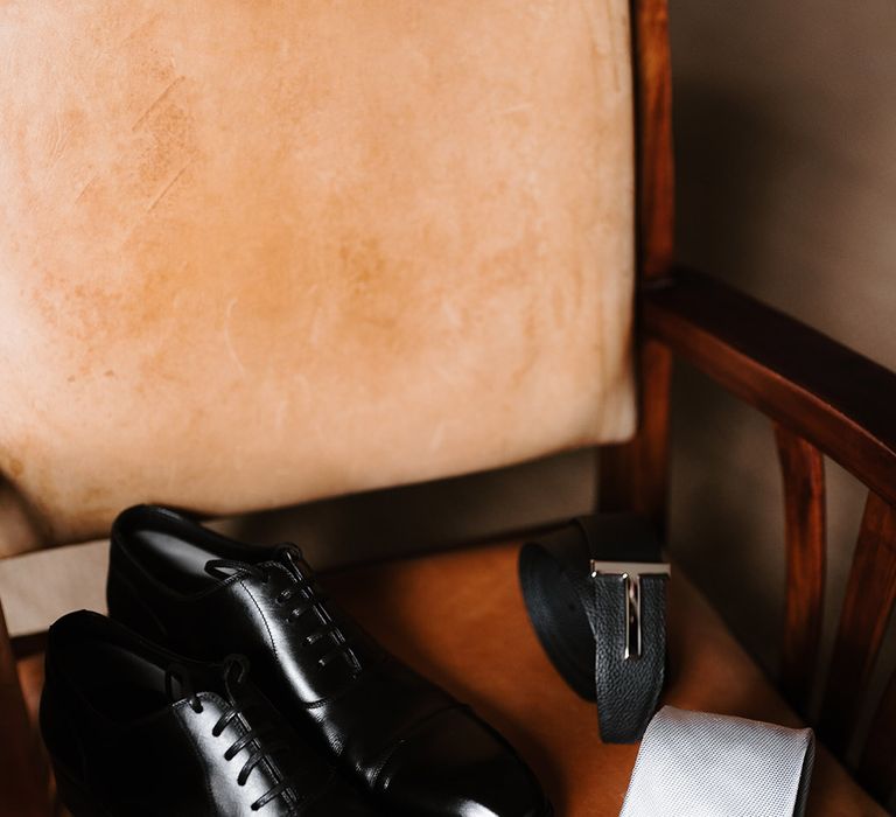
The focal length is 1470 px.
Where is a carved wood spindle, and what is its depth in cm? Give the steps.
Location: (803, 561)
Endpoints: (800, 438), (803, 711)
Size in pixels = sqrt((803 - 800)**2 + (711 - 438)**2) = 273 px
True size ~ 14.3 cm
Distance from the camera = focal length * true size / size in pixels = 1470 * 14.3 / 273 = 77.0 cm
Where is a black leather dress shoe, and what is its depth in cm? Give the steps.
Location: (315, 667)
Endpoints: (116, 526), (546, 814)
Size in pixels = sqrt((546 - 116)**2 + (814 - 526)**2) = 518 px
True size ~ 25.9 cm
Distance from the camera = focal length * true size / size in pixels = 1470 * 25.9 / 518 = 73.5 cm
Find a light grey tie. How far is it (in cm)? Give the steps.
Location: (720, 769)
Endpoints: (634, 772), (811, 767)
Size in pixels = sqrt((811 - 634)**2 + (772 - 767)**2) = 177 px
True size ~ 8.0 cm
Distance from the camera = focal length * true size / size in pixels = 1470 * 8.0 / 177 = 66.4 cm
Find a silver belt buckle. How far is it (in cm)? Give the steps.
Location: (631, 594)
Endpoints: (629, 561), (634, 657)
Size in pixels = sqrt((634 - 629)**2 + (657 - 561)**2) = 96 px
True size ~ 4.8 cm
Distance from the camera = focal length * true size / size in pixels = 1470 * 4.8 / 96 = 73.5 cm
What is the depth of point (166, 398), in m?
0.78
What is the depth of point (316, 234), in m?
0.78
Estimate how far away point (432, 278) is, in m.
0.81
